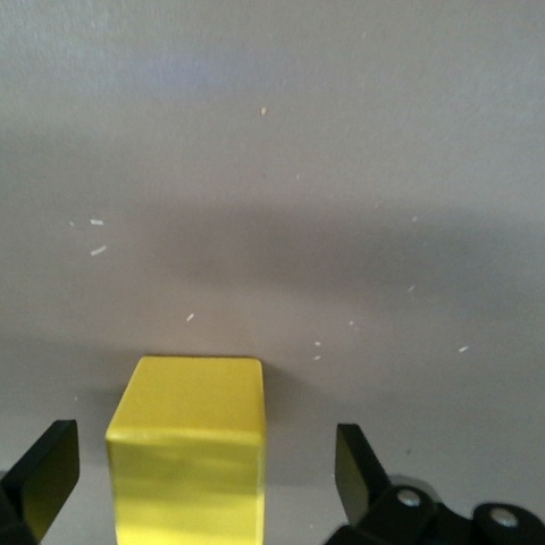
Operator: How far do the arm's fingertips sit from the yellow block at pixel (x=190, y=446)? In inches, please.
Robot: Approximately 1.1 in
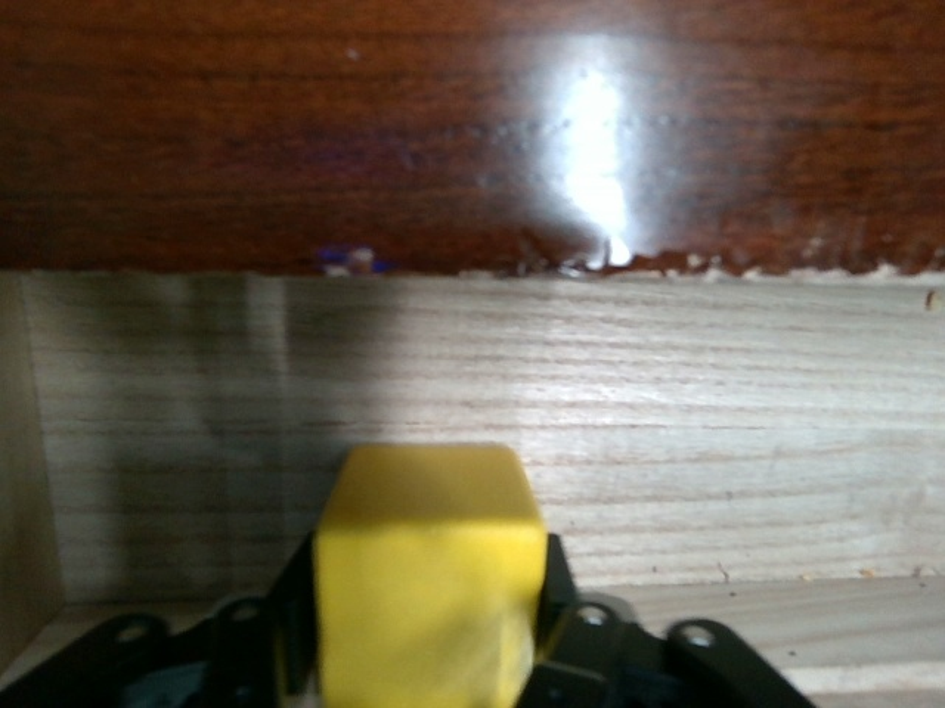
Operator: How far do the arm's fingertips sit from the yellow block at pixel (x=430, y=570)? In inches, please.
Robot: Approximately 1.6 in
